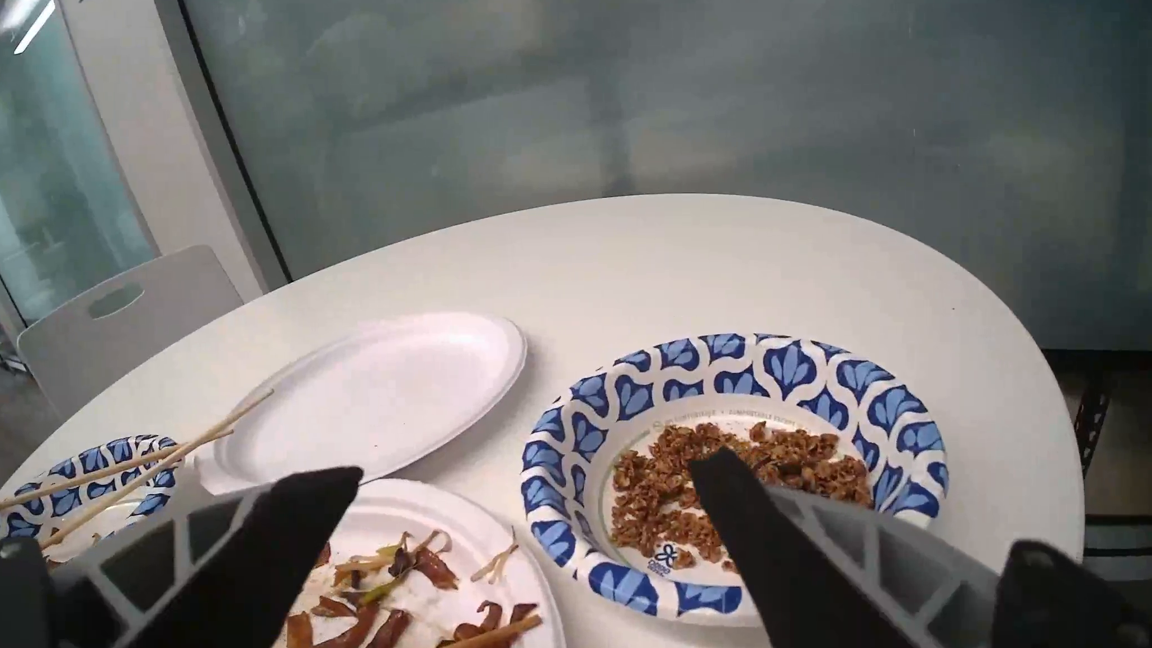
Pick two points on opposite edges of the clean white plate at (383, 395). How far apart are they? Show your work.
True size ≈ 25.2 cm
Opposite edges: (205, 487), (516, 326)
Apparent size = √((516 − 205)² + (487 − 326)²) = 350 px
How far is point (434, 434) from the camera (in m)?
0.362
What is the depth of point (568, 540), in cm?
20.4
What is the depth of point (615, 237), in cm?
64.1
